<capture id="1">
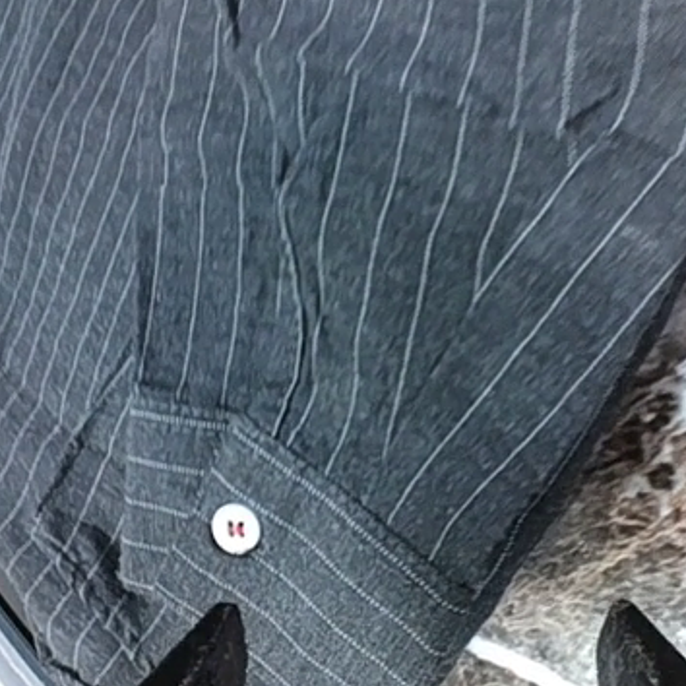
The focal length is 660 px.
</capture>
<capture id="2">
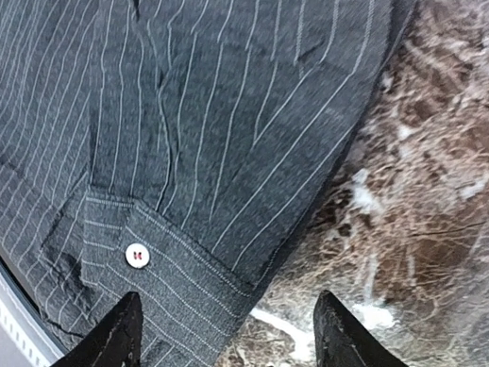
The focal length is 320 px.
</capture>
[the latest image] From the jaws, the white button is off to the left as seen in the photo.
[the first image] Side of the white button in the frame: left.
